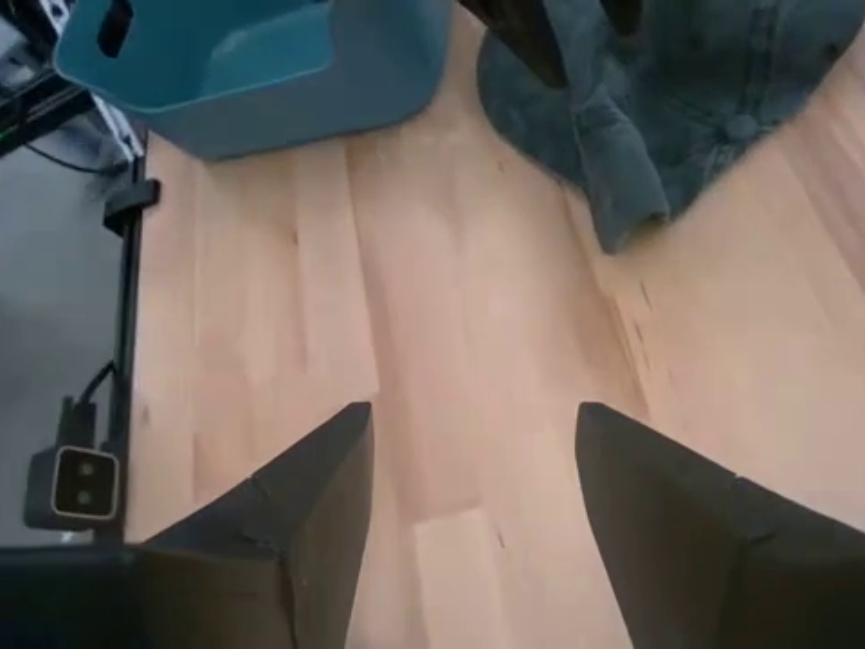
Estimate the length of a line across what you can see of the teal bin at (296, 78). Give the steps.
Physical size ≈ 27.3 cm
Edge pixels: (71, 79), (438, 79)
Size in the image = 438 − 71 = 367 px
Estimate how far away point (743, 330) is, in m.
0.288
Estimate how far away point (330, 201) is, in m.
0.428
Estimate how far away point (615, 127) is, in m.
0.297
